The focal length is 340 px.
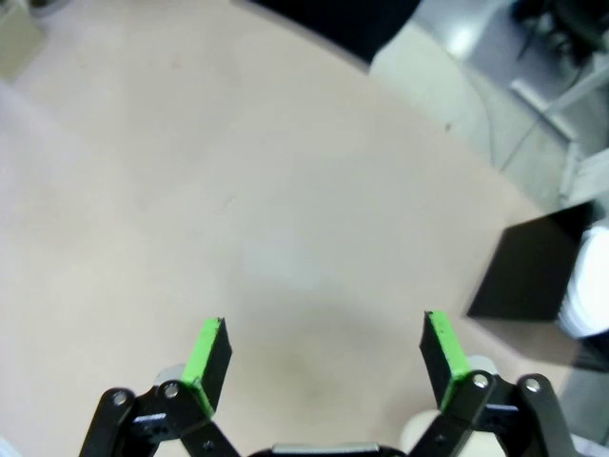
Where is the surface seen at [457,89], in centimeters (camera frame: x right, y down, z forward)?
(70.1, -67.9, 139.0)

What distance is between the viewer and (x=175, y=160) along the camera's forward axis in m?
0.314

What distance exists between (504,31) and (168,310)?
215.3 centimetres

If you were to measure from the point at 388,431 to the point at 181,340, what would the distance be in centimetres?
22.3

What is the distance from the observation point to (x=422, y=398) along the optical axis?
0.314 meters

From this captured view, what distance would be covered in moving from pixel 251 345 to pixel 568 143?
6.361ft

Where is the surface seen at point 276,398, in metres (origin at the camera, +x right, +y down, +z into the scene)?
(-0.027, 0.151, 0.298)

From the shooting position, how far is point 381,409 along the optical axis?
12.10 inches

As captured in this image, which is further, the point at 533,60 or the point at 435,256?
the point at 533,60

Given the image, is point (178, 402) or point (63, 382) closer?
point (178, 402)

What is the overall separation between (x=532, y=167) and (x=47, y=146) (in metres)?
1.753

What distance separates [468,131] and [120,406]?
1.584 meters

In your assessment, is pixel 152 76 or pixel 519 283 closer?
pixel 519 283

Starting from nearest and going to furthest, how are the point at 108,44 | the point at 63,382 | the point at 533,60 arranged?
the point at 63,382 → the point at 108,44 → the point at 533,60

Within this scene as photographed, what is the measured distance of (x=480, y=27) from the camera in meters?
1.487

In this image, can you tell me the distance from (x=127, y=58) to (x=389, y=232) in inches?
13.66

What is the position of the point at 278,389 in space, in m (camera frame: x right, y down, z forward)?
(-0.025, 0.142, 0.299)

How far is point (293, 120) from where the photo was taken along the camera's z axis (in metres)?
0.333

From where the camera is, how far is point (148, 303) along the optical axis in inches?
11.63

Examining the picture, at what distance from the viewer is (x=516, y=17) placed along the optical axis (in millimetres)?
1529

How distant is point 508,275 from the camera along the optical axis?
0.295 metres

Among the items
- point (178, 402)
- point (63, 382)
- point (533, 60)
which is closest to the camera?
point (178, 402)

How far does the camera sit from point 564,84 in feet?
4.880
